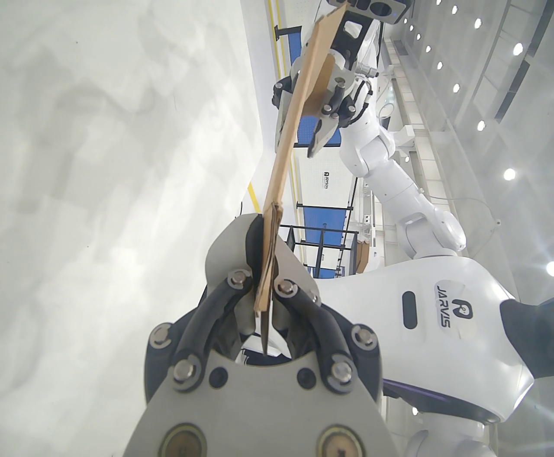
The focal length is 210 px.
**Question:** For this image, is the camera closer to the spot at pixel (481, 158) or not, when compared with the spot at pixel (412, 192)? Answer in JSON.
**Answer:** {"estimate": false}

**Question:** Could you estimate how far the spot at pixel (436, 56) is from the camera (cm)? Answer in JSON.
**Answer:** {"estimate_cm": 438.3}

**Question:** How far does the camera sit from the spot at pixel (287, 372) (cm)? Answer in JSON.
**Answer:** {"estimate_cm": 5.9}

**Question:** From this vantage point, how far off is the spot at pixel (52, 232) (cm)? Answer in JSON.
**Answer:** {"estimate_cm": 17.2}

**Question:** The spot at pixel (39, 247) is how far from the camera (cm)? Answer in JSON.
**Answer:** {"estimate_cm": 16.3}

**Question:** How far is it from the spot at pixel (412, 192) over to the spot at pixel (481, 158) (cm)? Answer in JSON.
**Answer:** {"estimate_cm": 504.4}

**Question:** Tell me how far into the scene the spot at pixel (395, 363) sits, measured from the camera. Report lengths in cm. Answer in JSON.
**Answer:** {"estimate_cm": 34.8}

